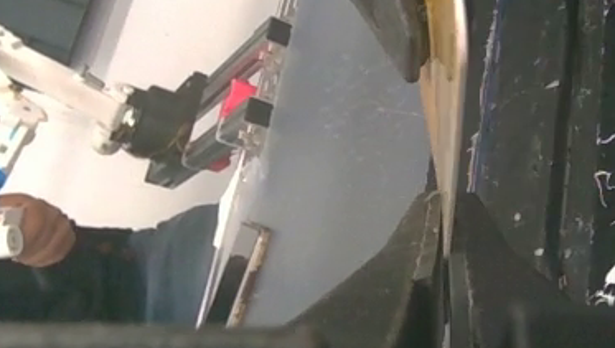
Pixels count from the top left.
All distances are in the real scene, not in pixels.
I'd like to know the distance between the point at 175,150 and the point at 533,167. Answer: 807 mm
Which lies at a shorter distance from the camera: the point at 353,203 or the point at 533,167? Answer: the point at 533,167
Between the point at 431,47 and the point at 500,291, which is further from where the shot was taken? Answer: the point at 431,47
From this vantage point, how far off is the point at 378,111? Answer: 584 mm
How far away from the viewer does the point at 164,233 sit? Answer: 1253 mm
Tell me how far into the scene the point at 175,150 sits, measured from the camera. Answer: 1121 mm
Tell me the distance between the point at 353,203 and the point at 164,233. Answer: 733 mm
